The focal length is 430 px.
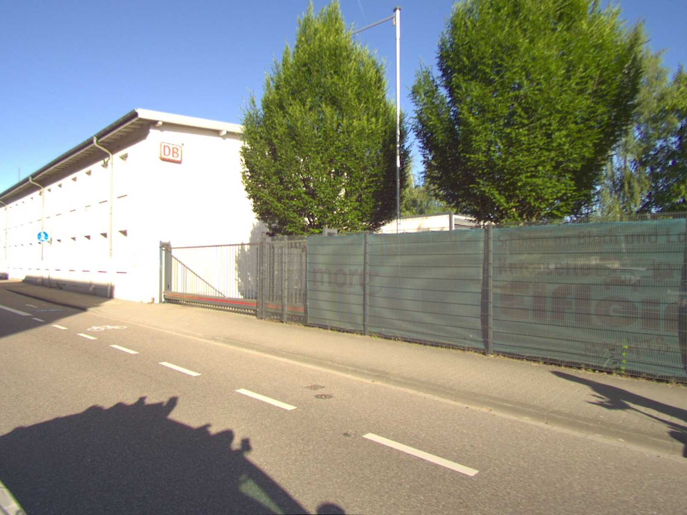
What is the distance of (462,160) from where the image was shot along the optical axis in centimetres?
761

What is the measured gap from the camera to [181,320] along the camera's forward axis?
11.3 meters

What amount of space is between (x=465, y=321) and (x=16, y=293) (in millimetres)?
23382

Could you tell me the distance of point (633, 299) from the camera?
5831 mm

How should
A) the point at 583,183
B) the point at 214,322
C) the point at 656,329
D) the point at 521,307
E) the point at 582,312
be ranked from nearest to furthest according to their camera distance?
1. the point at 656,329
2. the point at 582,312
3. the point at 521,307
4. the point at 583,183
5. the point at 214,322

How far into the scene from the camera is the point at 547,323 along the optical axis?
6.52 meters

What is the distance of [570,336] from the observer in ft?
20.6

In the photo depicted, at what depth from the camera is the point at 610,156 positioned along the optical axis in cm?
735

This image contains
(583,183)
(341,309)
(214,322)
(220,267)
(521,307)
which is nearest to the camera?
(521,307)

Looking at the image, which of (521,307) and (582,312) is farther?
(521,307)

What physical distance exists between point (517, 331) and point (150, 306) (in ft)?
39.6

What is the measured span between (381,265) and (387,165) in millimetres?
2767

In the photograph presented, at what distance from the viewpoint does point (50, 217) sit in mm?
24031

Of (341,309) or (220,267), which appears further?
(220,267)

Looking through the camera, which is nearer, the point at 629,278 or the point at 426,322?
the point at 629,278

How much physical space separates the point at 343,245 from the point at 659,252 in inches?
206

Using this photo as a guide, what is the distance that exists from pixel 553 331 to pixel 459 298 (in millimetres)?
1468

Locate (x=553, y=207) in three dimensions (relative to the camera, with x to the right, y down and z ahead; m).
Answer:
(3.66, -0.86, 7.75)

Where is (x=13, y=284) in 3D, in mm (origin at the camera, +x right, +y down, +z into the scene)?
(-22229, 1758, 27514)

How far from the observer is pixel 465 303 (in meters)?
7.36

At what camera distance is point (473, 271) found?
726cm

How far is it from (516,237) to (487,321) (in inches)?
54.8

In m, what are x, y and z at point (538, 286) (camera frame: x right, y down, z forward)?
(2.87, 0.41, 6.51)
